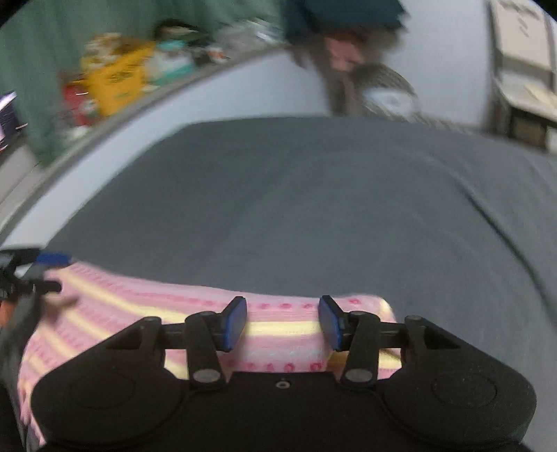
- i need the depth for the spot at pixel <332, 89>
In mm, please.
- That's 1298mm.
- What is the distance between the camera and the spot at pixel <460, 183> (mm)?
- Close to 237mm.
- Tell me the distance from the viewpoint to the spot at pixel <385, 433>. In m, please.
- Roughly 0.037m from the viewpoint.
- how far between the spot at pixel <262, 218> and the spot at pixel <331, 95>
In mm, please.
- I'd say 1362mm.
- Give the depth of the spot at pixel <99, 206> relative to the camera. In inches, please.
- Maybe 18.1in.
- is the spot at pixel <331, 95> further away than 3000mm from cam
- no
